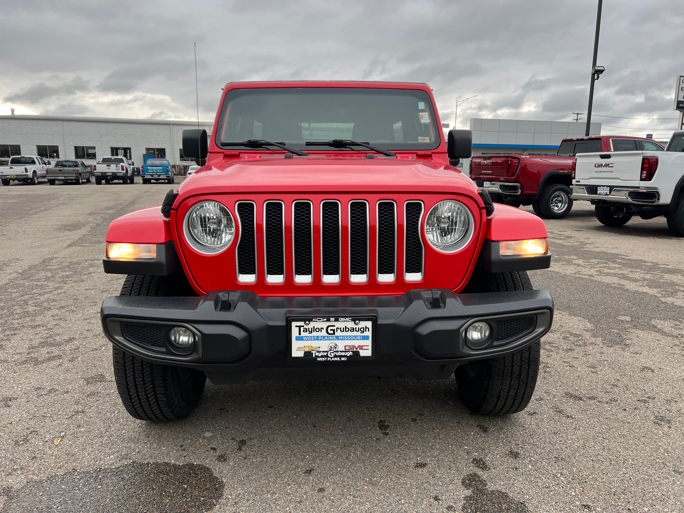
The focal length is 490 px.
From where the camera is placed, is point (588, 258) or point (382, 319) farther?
point (588, 258)

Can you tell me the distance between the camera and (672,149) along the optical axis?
31.0ft

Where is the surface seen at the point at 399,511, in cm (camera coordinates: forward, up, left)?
(194, -102, -23)

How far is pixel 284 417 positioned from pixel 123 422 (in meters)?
0.85

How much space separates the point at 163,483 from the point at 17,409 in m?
1.20

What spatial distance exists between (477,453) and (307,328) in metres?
1.09

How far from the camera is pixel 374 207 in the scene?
2107 millimetres

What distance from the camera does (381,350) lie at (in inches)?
77.4

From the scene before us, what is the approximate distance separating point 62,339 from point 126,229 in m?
2.12

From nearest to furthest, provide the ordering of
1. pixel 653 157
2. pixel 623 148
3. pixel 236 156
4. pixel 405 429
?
pixel 405 429 → pixel 236 156 → pixel 653 157 → pixel 623 148

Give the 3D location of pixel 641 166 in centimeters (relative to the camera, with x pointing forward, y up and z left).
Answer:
(866, 160, -531)

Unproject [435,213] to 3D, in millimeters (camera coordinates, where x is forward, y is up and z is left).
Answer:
(2166, 189, -417)

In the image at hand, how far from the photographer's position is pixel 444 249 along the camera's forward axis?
7.15ft

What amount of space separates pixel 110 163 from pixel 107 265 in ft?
108

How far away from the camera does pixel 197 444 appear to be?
2398mm

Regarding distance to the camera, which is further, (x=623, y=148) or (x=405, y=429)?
(x=623, y=148)

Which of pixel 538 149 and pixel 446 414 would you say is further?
pixel 538 149

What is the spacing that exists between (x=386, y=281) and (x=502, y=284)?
0.58m

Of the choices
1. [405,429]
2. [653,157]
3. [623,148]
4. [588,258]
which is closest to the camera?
[405,429]

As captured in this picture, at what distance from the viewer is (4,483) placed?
2.10 meters

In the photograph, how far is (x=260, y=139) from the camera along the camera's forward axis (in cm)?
319

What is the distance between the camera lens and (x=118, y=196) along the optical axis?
1905cm

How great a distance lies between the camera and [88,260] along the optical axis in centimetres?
684
